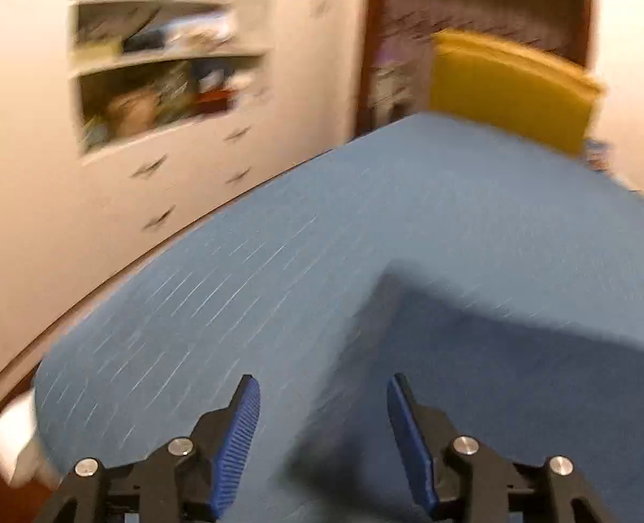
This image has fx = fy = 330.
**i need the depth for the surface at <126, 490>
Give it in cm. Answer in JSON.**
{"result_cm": 5.6}

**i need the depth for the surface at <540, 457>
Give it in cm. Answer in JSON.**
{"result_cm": 14.3}

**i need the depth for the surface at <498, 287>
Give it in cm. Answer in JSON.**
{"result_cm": 28.6}

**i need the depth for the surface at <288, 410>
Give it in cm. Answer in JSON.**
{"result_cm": 17.6}

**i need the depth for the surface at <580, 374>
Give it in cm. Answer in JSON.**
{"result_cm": 19.6}

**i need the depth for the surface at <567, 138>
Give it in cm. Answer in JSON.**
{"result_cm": 125.3}

